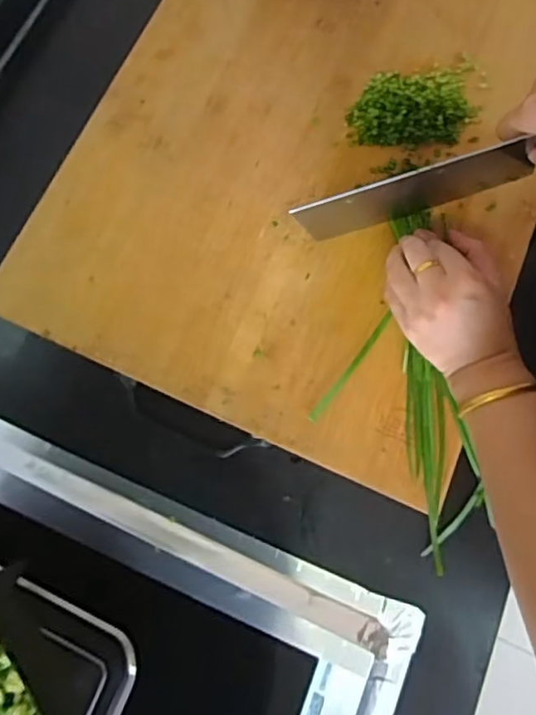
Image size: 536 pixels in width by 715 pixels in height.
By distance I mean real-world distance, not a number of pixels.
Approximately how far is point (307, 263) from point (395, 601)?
0.807ft

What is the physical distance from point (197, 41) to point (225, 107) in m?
0.074

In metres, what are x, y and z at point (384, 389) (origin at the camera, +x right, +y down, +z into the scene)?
(0.089, 0.020, 0.434)

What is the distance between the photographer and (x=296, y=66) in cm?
45.8

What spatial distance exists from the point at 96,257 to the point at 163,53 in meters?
0.192

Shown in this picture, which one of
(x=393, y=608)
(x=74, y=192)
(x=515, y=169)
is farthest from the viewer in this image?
(x=74, y=192)

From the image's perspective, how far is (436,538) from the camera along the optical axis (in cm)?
42.8

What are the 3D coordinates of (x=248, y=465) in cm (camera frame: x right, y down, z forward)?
(-0.9, 7.0, 46.0)

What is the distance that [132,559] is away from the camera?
47.9cm

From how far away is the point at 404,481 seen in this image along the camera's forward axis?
0.426 metres

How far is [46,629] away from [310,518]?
7.40 inches

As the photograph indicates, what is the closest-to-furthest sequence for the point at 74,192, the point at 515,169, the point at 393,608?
the point at 515,169, the point at 393,608, the point at 74,192

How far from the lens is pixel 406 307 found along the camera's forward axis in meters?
0.384

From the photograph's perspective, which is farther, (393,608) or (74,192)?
(74,192)

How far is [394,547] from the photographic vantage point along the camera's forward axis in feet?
1.472

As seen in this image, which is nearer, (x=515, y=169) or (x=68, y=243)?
(x=515, y=169)

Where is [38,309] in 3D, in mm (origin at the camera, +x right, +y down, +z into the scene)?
(-174, -46, 489)

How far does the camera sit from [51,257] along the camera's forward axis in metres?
0.489

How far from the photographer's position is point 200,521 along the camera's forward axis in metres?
0.477

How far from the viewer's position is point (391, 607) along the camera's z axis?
0.445 metres

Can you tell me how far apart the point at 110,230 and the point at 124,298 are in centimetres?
5.9

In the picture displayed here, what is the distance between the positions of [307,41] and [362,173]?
138 millimetres

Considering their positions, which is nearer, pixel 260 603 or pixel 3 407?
pixel 260 603
